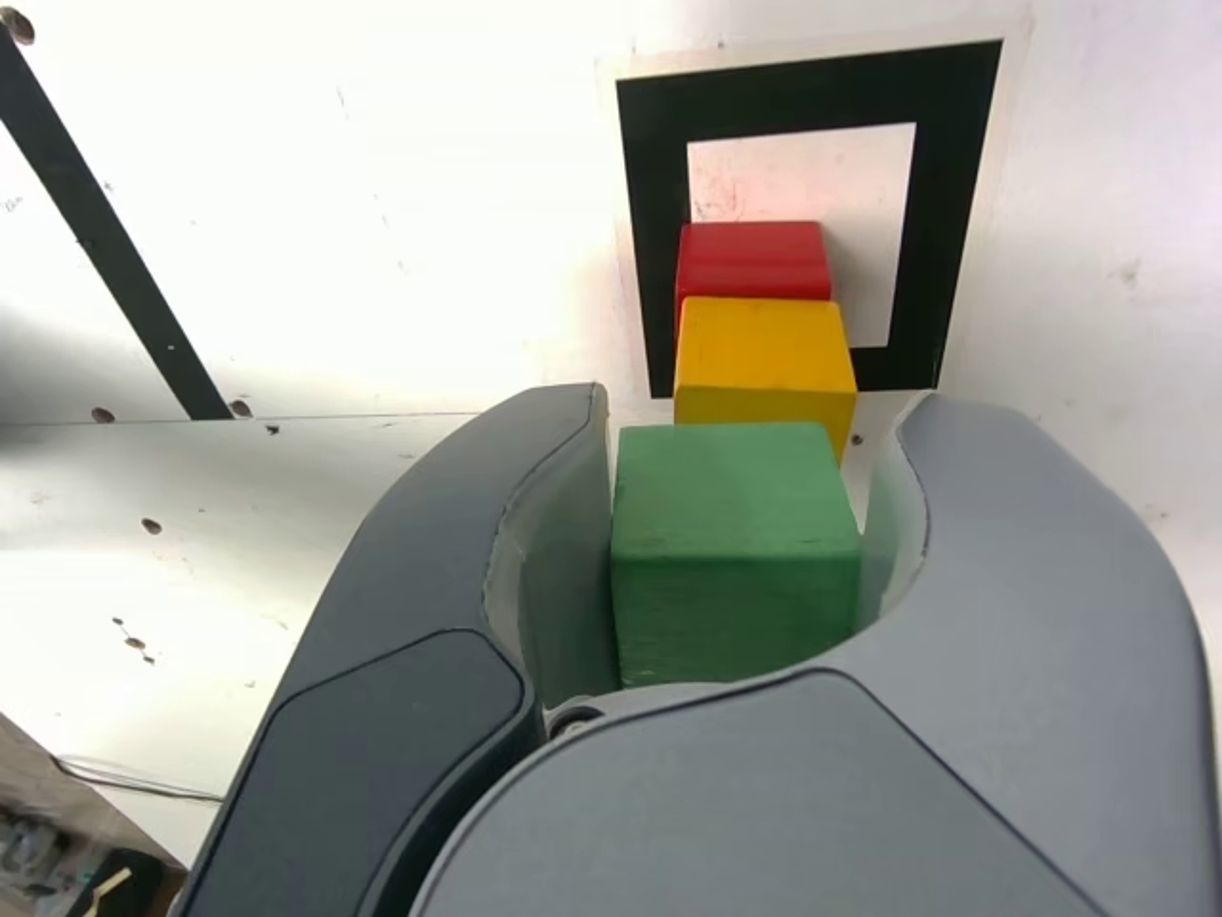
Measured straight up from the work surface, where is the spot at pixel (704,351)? 6.6 centimetres.
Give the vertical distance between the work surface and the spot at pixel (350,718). 18.4 centimetres.
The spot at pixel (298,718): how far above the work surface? 18.4 centimetres.
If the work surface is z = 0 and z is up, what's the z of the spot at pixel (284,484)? 0.0 centimetres.
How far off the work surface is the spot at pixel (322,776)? 18.9 centimetres.
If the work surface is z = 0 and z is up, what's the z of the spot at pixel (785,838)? 19.4 centimetres.
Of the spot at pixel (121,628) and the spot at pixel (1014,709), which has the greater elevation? The spot at pixel (1014,709).
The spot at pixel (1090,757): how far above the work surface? 18.6 centimetres.
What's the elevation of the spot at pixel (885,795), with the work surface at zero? 19.0 centimetres.
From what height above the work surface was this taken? 21.6 centimetres.
